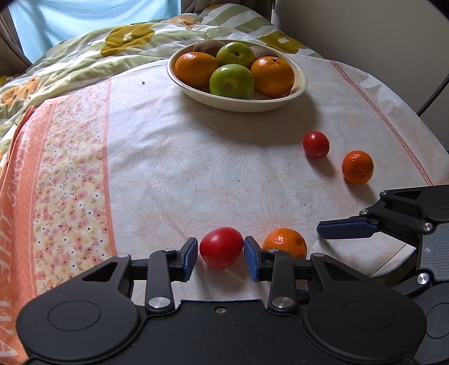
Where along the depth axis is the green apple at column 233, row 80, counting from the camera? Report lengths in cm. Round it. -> 21 cm
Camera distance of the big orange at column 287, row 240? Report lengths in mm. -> 149 mm
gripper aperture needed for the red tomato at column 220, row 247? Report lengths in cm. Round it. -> 3 cm
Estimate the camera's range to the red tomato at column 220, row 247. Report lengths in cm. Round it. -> 15 cm
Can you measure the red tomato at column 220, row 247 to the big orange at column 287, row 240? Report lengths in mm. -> 50 mm
